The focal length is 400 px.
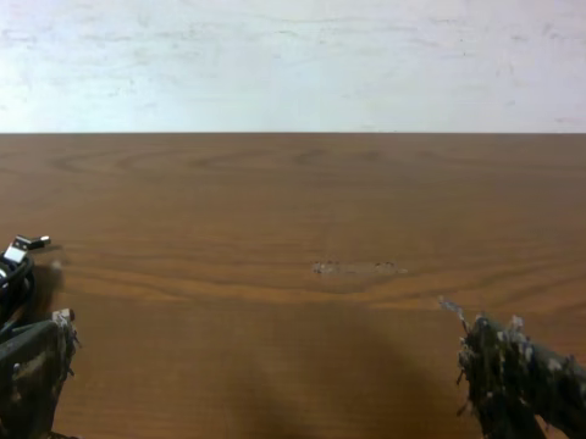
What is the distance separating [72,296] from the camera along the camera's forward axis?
317 mm

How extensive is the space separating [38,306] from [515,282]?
1.299 feet

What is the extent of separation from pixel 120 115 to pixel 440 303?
0.520 meters

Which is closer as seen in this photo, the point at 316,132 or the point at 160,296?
the point at 160,296

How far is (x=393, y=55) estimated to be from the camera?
548 millimetres

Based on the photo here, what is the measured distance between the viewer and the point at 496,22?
0.527 m

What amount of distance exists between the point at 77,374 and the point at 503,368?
26.9 centimetres

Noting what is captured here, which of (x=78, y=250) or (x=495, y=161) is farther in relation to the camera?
(x=495, y=161)

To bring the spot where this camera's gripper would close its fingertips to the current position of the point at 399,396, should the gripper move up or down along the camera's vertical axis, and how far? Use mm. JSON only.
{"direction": "down", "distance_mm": 78}

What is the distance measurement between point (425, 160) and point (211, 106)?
1.025 ft

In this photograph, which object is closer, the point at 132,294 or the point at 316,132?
the point at 132,294

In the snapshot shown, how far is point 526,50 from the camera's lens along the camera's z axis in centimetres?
54.6

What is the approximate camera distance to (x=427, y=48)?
0.543 m

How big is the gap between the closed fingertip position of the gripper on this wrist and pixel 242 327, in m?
0.211

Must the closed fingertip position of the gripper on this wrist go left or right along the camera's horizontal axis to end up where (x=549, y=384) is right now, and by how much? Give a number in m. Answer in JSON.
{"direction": "right", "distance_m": 0.053}

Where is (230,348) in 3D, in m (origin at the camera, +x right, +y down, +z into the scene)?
(-0.046, 0.093, 0.282)

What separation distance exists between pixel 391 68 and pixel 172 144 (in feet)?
1.072

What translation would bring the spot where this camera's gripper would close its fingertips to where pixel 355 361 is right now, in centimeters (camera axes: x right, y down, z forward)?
(5.1, 6.3, 18.2)

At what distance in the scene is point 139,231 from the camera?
0.395 metres

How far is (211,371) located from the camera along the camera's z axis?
0.874ft

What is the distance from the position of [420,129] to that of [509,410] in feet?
1.857

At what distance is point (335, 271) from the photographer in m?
0.353

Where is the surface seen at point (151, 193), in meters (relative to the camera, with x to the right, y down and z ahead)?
(-0.167, -0.031, 0.457)

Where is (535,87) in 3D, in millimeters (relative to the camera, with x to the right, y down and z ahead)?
(332, -183, 573)

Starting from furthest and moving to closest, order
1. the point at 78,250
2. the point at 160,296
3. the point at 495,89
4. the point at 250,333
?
the point at 495,89, the point at 78,250, the point at 160,296, the point at 250,333

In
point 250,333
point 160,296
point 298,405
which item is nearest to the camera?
point 298,405

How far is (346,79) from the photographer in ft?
1.855
